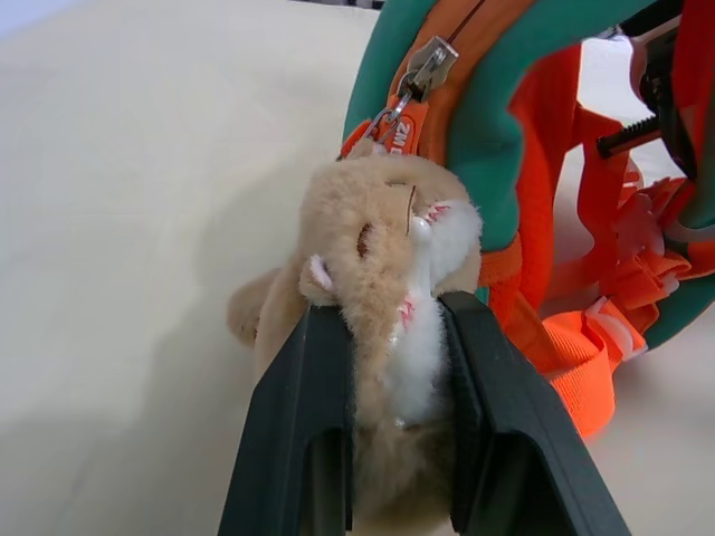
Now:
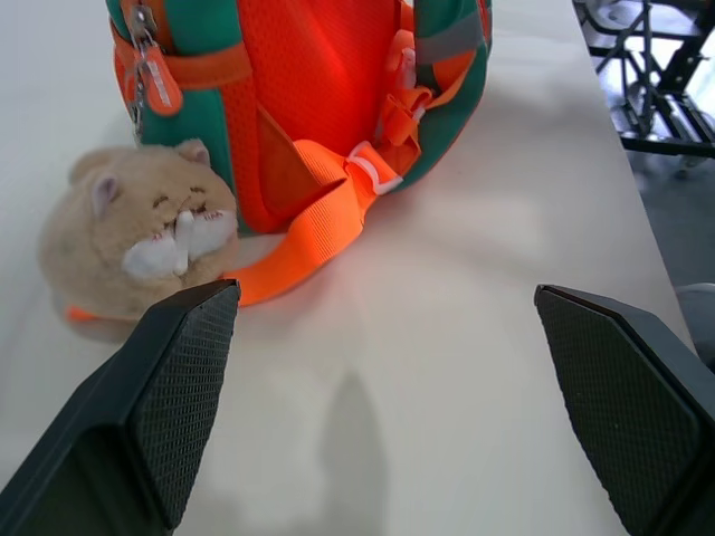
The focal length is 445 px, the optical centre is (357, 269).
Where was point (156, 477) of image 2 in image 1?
on the gripper
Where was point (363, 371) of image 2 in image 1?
out of view
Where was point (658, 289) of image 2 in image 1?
out of view
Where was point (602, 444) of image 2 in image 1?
on the gripper
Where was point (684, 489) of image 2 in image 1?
on the gripper
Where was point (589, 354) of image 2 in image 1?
on the gripper
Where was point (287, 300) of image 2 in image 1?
hidden
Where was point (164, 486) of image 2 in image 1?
on the gripper
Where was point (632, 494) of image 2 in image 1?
on the gripper
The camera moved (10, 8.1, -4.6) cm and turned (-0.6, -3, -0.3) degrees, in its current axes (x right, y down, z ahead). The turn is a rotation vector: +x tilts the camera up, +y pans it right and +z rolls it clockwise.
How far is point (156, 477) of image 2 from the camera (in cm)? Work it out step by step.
Match in image 1: it moves with the camera, so can't triangulate
Depth ≈ 6.3 cm
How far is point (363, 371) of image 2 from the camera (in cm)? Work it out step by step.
Match in image 1: out of view, so can't triangulate
Depth ≈ 21.4 cm
